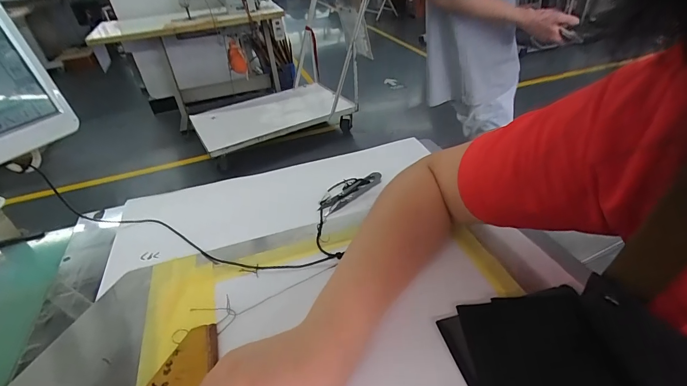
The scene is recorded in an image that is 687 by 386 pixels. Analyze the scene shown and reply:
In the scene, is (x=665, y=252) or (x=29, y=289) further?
(x=29, y=289)

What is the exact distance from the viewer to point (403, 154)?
57.7cm

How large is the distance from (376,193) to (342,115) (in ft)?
5.806

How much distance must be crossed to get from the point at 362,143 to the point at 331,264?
2250 mm

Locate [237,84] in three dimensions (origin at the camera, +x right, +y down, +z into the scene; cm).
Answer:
(-80.3, -82.1, 269.1)

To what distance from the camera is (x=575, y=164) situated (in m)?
0.245

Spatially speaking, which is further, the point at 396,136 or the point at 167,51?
the point at 396,136

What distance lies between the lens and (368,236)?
333 mm

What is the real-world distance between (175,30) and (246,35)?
1.495 ft

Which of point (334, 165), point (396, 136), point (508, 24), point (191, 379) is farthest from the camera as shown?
point (396, 136)

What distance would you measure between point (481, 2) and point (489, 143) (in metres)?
0.733

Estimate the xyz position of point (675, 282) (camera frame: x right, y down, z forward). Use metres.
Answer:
(0.191, 0.052, 0.205)

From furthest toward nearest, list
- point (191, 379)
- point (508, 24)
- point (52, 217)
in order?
1. point (52, 217)
2. point (508, 24)
3. point (191, 379)

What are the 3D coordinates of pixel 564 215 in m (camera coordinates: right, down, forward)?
(0.172, 0.017, 0.278)

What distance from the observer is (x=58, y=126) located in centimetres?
36.9

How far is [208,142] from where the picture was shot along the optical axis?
2.350 m

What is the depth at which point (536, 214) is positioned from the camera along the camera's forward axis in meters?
0.291

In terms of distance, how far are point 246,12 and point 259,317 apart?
2.280 meters

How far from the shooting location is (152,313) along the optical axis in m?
0.325

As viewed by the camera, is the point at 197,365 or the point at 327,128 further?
the point at 327,128

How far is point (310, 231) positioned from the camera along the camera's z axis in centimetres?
41.0

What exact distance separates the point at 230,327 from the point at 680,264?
0.323 metres

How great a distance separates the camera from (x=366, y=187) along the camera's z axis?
0.470 m
